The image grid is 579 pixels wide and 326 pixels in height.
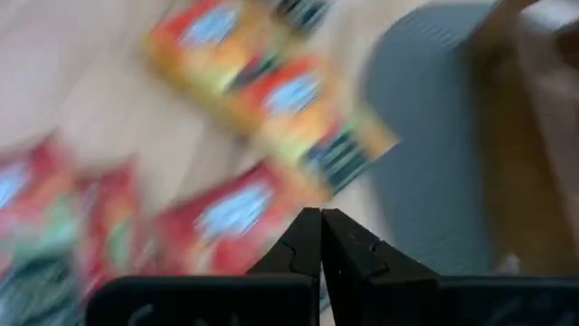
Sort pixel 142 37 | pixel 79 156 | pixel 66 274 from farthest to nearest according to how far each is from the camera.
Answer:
1. pixel 142 37
2. pixel 79 156
3. pixel 66 274

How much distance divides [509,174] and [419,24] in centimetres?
14.6

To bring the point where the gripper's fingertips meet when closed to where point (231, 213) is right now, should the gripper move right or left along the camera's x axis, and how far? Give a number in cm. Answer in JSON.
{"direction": "left", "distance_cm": 3.9}

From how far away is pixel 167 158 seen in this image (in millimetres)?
148

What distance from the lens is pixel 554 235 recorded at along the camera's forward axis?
145 mm

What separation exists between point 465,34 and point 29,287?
33.8 centimetres

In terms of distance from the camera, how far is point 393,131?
193 mm

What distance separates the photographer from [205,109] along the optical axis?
0.165 metres

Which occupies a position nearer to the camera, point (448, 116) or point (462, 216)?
point (462, 216)

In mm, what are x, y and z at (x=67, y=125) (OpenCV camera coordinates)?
(-109, -19, 143)

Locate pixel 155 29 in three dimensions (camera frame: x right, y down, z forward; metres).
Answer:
(-0.076, -0.075, 0.163)

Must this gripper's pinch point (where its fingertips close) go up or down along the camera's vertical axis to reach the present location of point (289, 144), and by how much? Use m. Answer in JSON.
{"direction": "up", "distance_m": 0.030}

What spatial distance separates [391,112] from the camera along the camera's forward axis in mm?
200

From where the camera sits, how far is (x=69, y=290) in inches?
4.38

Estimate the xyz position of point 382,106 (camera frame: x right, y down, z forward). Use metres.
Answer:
(0.060, -0.039, 0.201)

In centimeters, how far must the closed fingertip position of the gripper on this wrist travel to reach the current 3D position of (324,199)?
5.0

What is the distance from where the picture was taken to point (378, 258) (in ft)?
0.221

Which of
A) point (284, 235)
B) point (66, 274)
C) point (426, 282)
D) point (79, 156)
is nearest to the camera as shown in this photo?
point (426, 282)

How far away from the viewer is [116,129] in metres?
0.148

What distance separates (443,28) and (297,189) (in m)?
0.213

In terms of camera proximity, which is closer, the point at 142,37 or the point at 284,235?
the point at 284,235

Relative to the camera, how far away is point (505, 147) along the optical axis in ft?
0.621

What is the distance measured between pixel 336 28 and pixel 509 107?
0.432 feet

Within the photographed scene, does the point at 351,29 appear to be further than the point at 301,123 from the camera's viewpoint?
Yes

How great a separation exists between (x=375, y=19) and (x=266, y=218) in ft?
0.628

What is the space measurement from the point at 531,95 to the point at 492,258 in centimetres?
10.4

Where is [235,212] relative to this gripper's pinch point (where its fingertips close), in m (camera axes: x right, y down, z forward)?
(-0.037, 0.004, 0.031)
